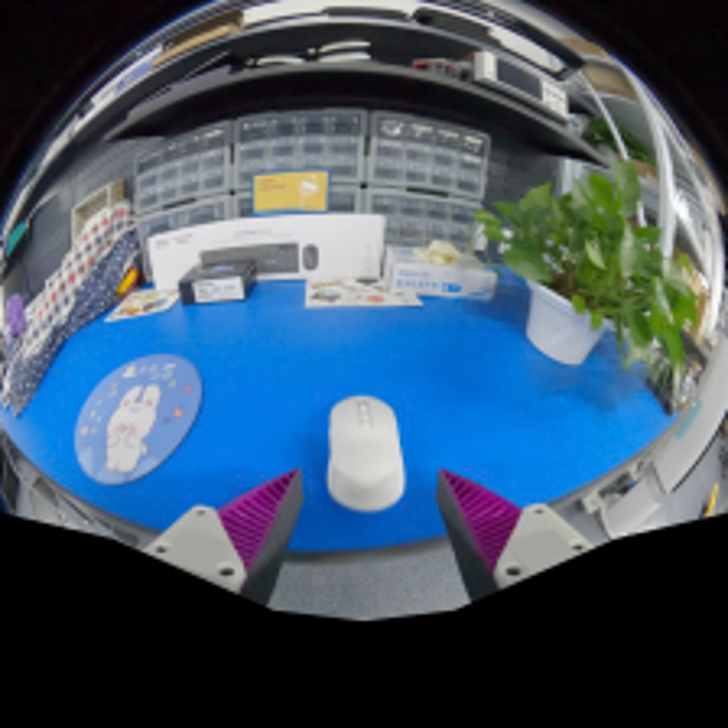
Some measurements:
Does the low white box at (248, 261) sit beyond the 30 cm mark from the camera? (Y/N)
Y
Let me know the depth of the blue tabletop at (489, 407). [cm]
30.4 cm
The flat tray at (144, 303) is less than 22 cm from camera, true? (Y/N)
N
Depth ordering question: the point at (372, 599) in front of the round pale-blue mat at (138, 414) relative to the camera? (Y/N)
N
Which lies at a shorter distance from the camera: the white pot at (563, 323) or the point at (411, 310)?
The white pot at (563, 323)
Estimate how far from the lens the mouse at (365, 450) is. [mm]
218 mm
